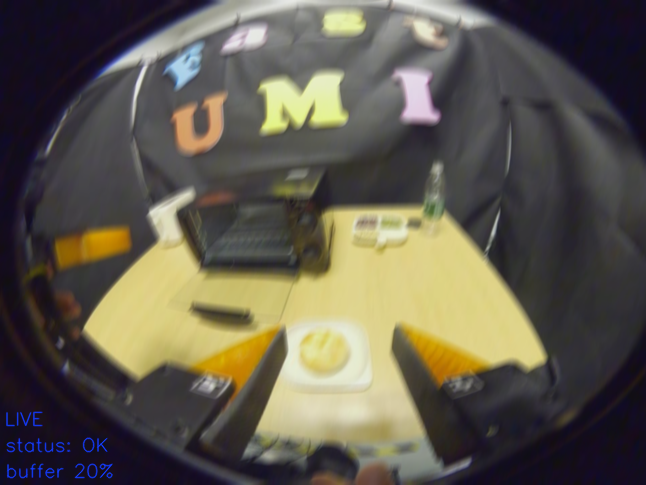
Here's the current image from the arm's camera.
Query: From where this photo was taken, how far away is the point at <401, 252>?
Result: Somewhere near 49.5 cm.
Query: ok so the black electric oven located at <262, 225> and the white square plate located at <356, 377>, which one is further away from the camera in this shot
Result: That would be the black electric oven.
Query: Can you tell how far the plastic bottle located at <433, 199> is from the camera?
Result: Depth: 50.2 cm.
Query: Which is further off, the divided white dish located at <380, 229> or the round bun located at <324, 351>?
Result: Looks like the divided white dish.
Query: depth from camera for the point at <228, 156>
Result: It's about 83.1 cm away.
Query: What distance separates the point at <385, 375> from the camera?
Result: Maybe 24.1 cm.
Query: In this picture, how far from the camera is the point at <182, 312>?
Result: 37.9 cm or so.
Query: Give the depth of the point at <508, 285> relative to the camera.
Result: Depth: 69.6 cm.
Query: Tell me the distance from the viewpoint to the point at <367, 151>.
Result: About 76.6 cm from the camera.
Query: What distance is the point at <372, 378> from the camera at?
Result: Looks like 24.1 cm.
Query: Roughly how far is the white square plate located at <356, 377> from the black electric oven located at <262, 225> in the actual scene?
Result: About 49.4 cm apart.
